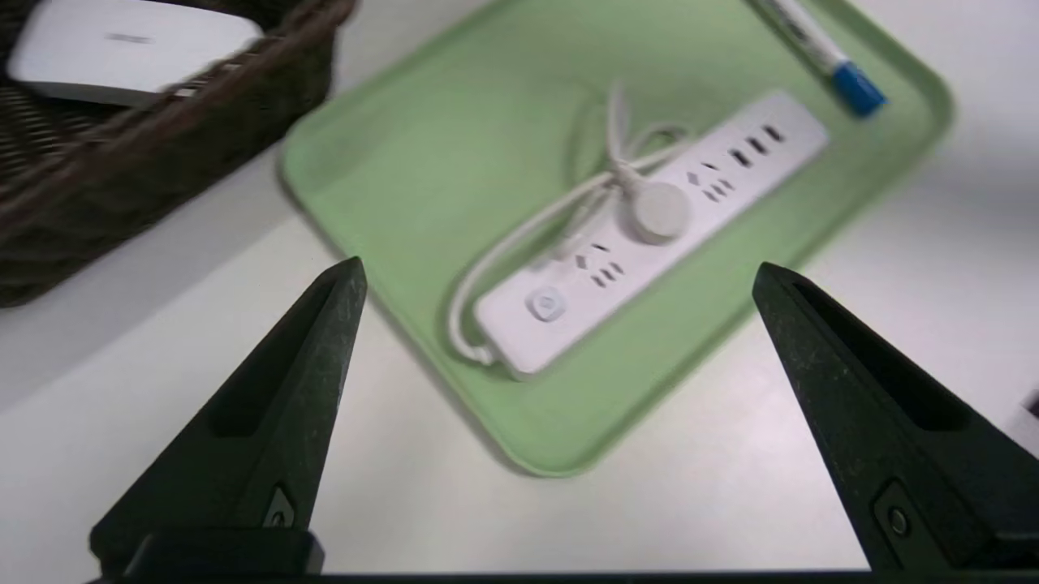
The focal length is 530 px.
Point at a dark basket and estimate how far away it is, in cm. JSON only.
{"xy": [102, 163], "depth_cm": 21.9}
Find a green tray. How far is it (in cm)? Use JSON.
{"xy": [431, 159], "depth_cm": 33.1}
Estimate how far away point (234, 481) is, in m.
0.07
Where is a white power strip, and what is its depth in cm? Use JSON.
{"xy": [549, 302], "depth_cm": 27.4}
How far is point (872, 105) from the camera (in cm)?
34.0
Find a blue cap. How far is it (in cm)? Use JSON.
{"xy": [864, 98], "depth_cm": 34.1}
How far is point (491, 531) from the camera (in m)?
0.27
